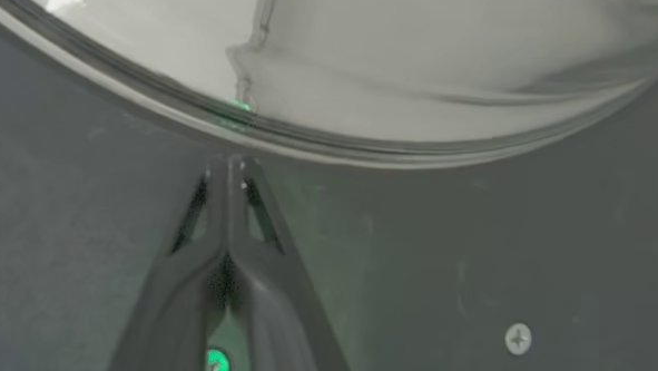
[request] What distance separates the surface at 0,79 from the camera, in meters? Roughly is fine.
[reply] About 0.08 meters
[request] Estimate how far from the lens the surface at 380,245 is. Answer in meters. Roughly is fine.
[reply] About 0.11 meters
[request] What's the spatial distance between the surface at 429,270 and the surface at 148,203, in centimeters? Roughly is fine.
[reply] About 6 centimeters
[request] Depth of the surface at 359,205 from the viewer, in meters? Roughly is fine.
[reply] About 0.11 meters
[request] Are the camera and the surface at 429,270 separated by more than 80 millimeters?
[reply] Yes
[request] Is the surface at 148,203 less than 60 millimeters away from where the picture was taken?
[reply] No
